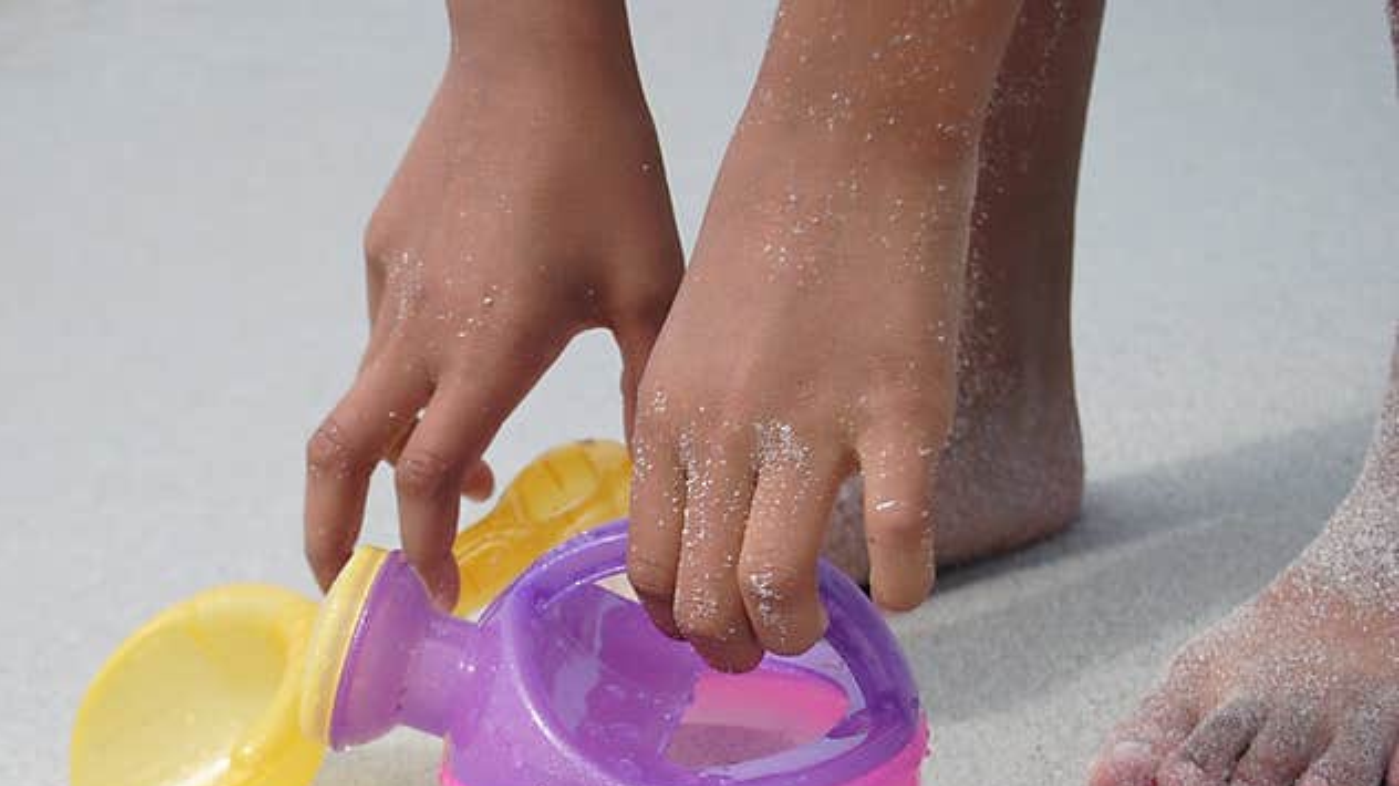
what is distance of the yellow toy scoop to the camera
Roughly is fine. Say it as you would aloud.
one hundred twenty-one centimetres
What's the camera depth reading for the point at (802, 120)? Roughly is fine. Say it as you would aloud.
ninety-six centimetres
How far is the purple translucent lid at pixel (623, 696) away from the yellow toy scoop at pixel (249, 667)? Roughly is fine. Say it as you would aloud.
twenty centimetres
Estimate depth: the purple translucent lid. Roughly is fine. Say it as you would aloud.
one hundred five centimetres
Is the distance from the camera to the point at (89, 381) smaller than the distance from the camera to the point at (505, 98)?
no
